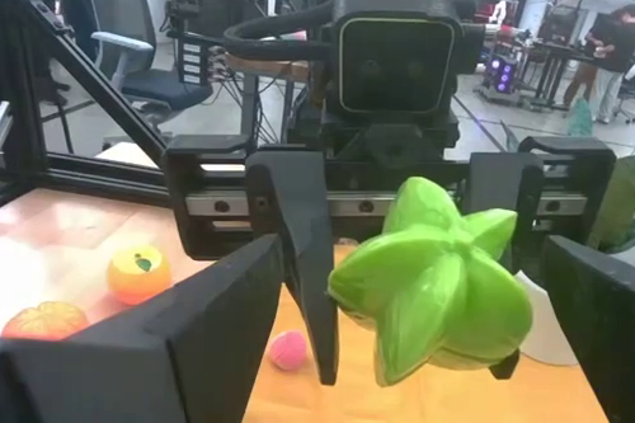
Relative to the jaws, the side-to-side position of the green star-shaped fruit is 0.3 centimetres right.
